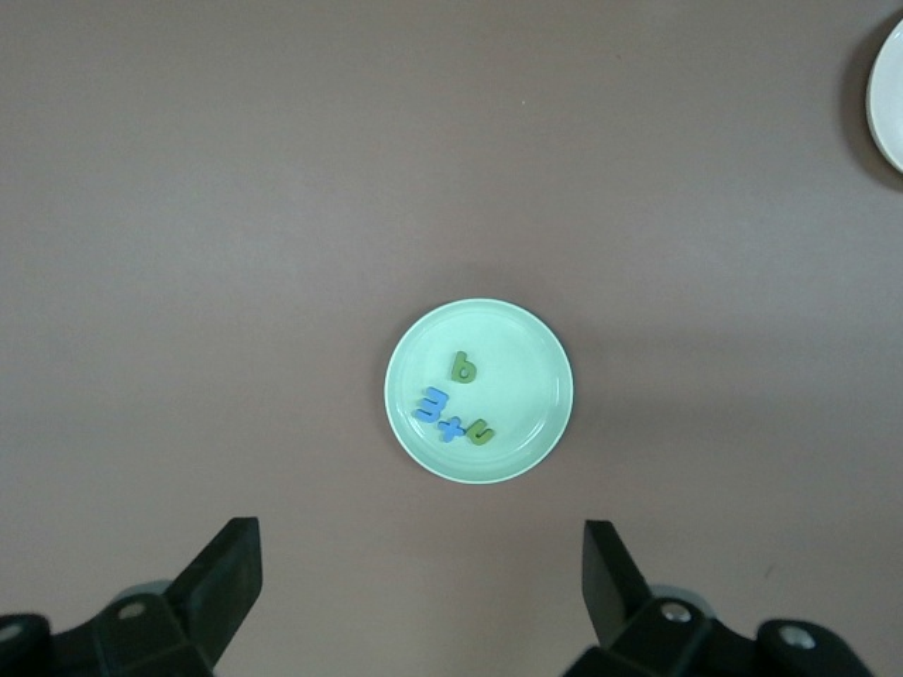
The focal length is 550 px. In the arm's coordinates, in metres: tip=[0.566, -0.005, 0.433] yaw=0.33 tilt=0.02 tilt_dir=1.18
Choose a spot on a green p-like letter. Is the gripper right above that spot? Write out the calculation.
Green p-like letter: pixel (462, 370)
Spot straight below the gripper: (442, 372)
Error right in the picture: about 0.022 m
Error up in the picture: about 0.002 m
Picture right, in the arm's axes = (cos(yaw), sin(yaw)) = (cos(0.33), sin(0.33)) = (0.946, 0.324)
Picture up, in the arm's axes = (-sin(yaw), cos(yaw)) = (-0.324, 0.946)
Move = error right * picture right + error up * picture up = 0.022 * (0.946, 0.324) + 0.002 * (-0.324, 0.946) = (0.020, 0.009) m
Goal = tip + move = (0.566, -0.005) + (0.020, 0.009) = (0.586, 0.004) m
Distance to move = sqrt(0.020^2 + 0.009^2) = 0.022 m
Lined up (within 0.02 m)? 0.022 >= 0.02, so no
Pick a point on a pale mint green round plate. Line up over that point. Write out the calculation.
Pale mint green round plate: pixel (494, 415)
Spot straight below the gripper: (442, 372)
Error right in the picture: about 0.057 m
Error up in the picture: about -0.049 m
Picture right, in the arm's axes = (cos(yaw), sin(yaw)) = (cos(0.33), sin(0.33)) = (0.946, 0.324)
Picture up, in the arm's axes = (-sin(yaw), cos(yaw)) = (-0.324, 0.946)
Move = error right * picture right + error up * picture up = 0.057 * (0.946, 0.324) + (-0.049) * (-0.324, 0.946) = (0.070, -0.028) m
Goal = tip + move = (0.566, -0.005) + (0.070, -0.028) = (0.636, -0.033) m
Distance to move = sqrt(0.070^2 + (-0.028)^2) = 0.075 m
Lined up before the move (within 0.02 m)? 0.075 >= 0.02, so no
